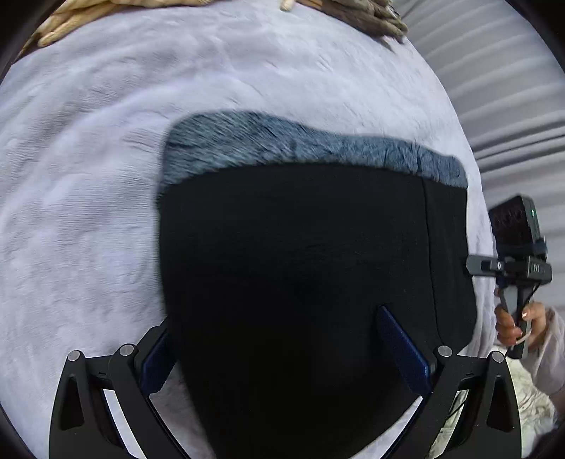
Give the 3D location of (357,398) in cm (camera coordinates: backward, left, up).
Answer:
(-11.0, -4.8, -10.3)

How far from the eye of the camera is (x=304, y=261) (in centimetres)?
11.5

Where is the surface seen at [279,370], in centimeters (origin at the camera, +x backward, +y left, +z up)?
(-10.2, 0.2, -6.9)

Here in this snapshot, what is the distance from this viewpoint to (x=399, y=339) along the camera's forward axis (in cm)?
8.6

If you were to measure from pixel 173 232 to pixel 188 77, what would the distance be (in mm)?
95

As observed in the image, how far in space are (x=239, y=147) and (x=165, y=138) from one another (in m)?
0.04

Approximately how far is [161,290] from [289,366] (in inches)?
3.04

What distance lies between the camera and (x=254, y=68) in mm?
113

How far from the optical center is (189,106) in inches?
3.77

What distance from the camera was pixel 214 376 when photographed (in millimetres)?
90

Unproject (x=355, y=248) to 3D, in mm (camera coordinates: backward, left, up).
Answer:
(-125, -43, -5)

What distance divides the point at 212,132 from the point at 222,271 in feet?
0.24

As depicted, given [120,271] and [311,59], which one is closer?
[120,271]

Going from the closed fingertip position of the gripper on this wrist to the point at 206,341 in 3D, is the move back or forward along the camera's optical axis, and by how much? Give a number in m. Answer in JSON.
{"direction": "back", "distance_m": 0.039}

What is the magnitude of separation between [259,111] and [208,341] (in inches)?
4.98

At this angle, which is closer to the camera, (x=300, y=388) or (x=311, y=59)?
(x=300, y=388)

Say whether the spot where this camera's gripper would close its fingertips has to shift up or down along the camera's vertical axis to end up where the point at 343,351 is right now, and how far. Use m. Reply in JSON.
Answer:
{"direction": "down", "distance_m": 0.030}

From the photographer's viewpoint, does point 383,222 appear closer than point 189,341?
No

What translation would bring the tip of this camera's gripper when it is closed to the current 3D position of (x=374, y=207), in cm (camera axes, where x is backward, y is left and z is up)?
(-0.6, -6.1, 5.7)

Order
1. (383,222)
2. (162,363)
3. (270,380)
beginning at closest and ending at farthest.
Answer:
(162,363) → (270,380) → (383,222)

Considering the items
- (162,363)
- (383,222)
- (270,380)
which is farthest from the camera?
(383,222)

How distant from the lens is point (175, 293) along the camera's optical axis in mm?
90

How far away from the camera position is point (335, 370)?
0.11 metres

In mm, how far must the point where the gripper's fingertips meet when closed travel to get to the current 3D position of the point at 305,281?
25

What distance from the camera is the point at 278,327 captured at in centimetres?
10.6

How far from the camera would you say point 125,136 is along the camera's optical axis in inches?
3.39

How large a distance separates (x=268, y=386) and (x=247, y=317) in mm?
42
